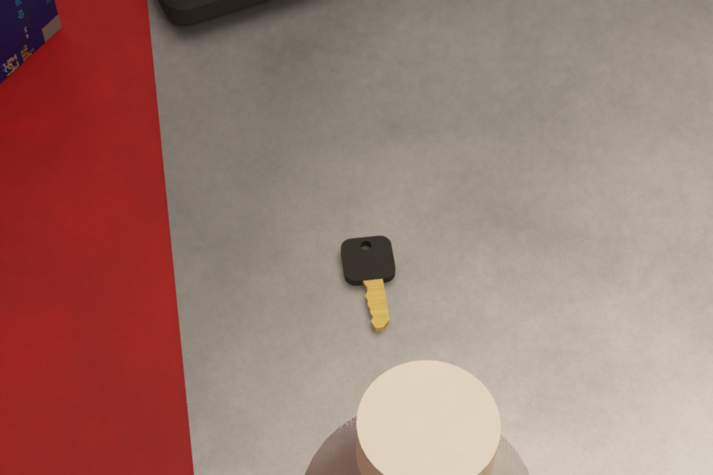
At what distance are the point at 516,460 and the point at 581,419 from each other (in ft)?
0.429

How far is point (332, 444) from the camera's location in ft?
1.010

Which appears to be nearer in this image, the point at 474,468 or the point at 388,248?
the point at 474,468

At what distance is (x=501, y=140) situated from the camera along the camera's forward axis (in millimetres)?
501

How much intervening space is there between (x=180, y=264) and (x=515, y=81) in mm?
153

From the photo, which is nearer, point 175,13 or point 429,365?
point 429,365

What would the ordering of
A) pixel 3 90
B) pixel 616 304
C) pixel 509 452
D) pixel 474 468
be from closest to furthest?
pixel 474 468 < pixel 509 452 < pixel 616 304 < pixel 3 90

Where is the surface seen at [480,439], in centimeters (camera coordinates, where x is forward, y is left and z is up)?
(27.0, -2.5, -4.2)

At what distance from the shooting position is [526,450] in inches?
16.80

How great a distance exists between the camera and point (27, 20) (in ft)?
1.676

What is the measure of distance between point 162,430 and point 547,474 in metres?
0.126

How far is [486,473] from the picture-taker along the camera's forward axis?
27.2cm

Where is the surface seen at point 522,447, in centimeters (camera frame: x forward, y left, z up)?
(42.7, -5.4, -6.8)

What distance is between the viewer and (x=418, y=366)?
0.280 meters

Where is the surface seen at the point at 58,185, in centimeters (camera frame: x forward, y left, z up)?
(48.8, 11.1, 2.0)

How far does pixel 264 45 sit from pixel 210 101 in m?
0.036

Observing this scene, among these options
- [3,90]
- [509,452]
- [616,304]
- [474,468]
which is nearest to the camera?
[474,468]

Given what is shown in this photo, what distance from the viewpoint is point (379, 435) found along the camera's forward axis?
0.270m

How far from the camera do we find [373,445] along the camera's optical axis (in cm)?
26.9

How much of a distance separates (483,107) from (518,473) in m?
0.233

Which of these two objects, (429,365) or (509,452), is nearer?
(429,365)

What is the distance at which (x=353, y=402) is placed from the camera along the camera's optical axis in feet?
1.431

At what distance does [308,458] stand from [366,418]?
15.7 centimetres
